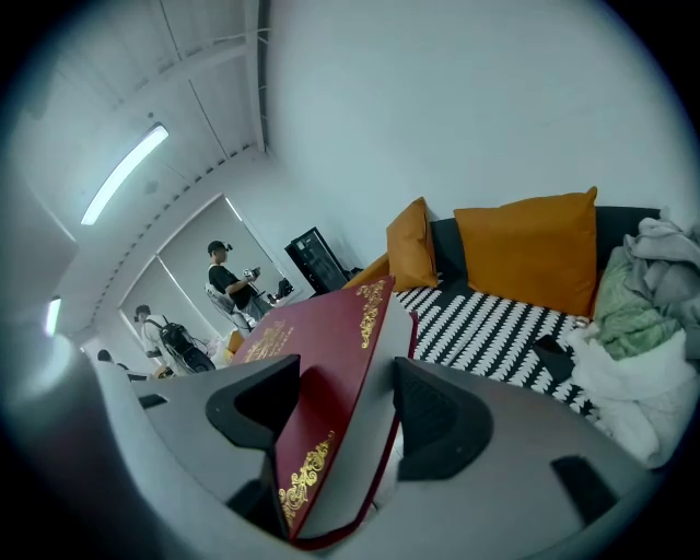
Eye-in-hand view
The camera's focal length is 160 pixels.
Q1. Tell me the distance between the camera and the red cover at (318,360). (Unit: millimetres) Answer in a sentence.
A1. From the viewpoint of this photo, the red cover at (318,360) is 95 millimeters away.

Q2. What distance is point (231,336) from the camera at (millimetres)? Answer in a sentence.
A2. The camera sees point (231,336) at a depth of 2283 millimeters.

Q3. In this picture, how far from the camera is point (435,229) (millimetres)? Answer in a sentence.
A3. The z-distance from the camera to point (435,229) is 855 millimeters.

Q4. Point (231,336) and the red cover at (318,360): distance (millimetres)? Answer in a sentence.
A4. The distance of point (231,336) from the red cover at (318,360) is about 3049 millimeters.

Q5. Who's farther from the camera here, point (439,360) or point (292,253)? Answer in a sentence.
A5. Of point (439,360) and point (292,253), the camera is farther from point (292,253).

